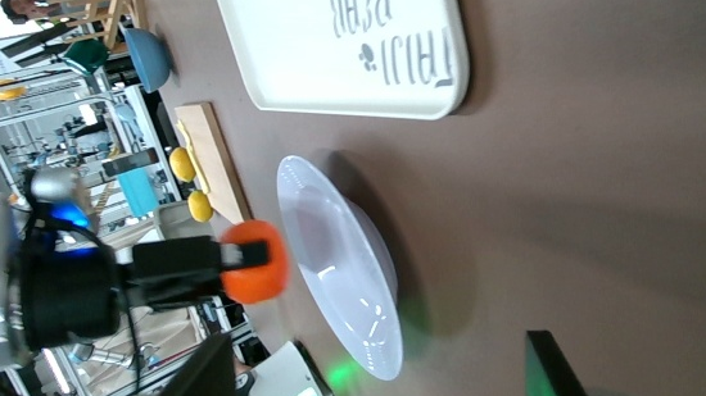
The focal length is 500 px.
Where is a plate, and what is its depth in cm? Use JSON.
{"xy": [340, 267], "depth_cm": 51.2}
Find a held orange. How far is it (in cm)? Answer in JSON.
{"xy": [263, 286], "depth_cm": 45.4}
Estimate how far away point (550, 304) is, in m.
0.268
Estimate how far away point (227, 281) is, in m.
0.445
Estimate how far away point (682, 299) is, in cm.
19.7
